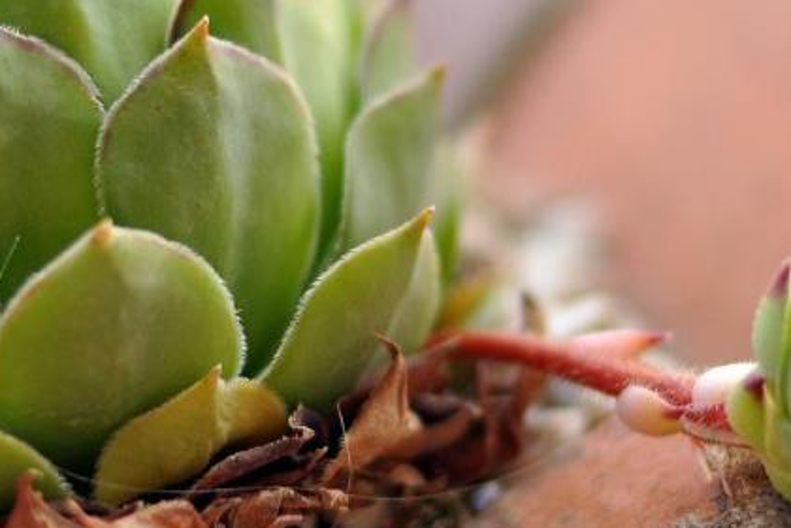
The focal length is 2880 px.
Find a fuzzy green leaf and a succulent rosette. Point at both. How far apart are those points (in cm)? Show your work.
Fuzzy green leaf: at (221, 172), depth ≈ 20.3 cm
Succulent rosette: at (21, 166), depth ≈ 19.9 cm
Difference in the image plane ≈ 1.4 cm
Depth difference = 20.3 - 19.9 = 0.4 cm
Straight-line distance = √(difference in the image plane² + depth difference²) = √(1.4² + 0.4²) = 1.5 cm
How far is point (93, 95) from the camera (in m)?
0.201
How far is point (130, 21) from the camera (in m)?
0.207
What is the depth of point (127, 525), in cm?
20.0
